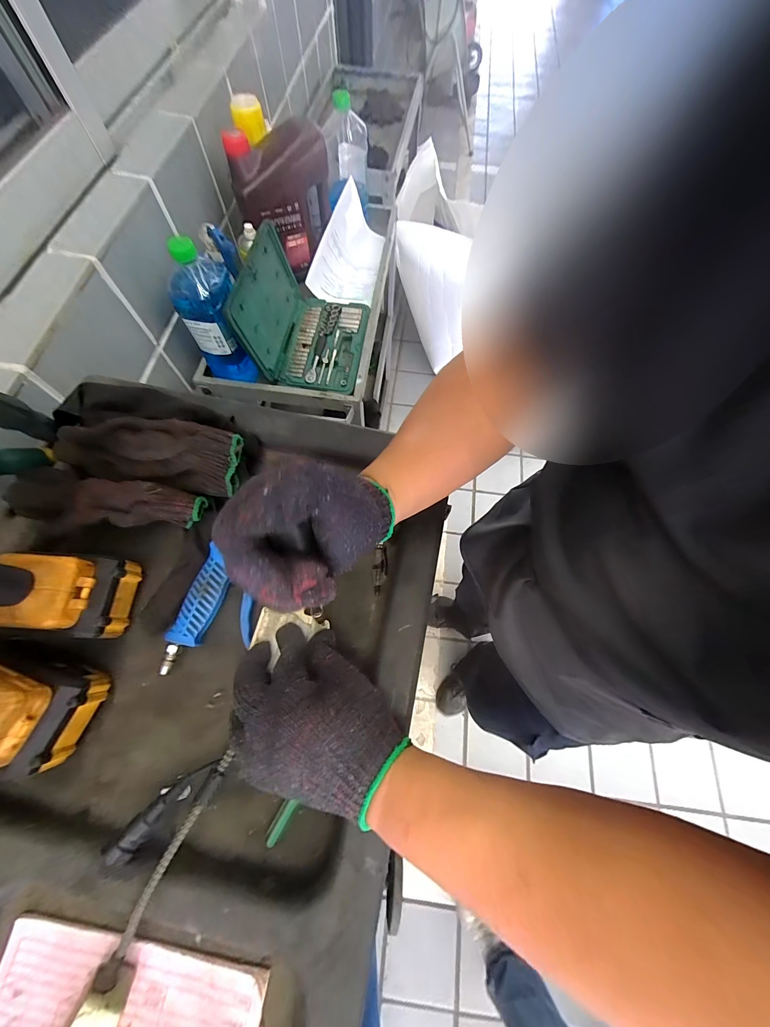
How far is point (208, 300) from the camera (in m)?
0.590
